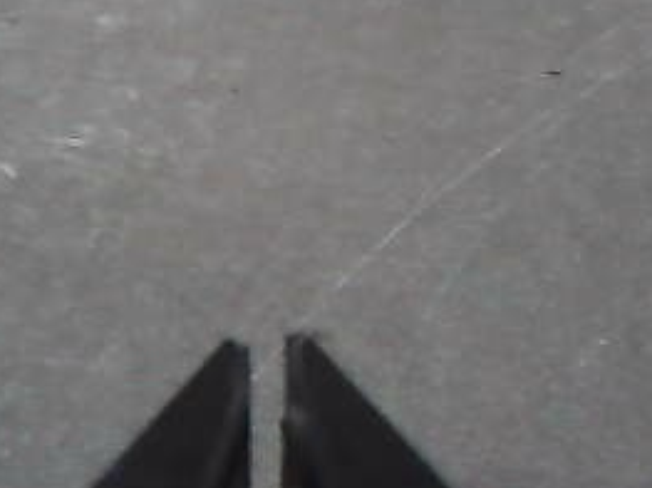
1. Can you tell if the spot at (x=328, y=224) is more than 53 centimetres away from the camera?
No.
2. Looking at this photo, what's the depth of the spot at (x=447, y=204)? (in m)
The depth is 0.380 metres.
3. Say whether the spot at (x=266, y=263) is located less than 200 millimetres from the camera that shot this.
No.
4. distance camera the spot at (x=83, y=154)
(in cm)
About 38.7 centimetres.
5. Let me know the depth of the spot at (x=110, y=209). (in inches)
Depth: 14.3 inches.
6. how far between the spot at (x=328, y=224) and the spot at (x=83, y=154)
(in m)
It's about 0.091 metres.
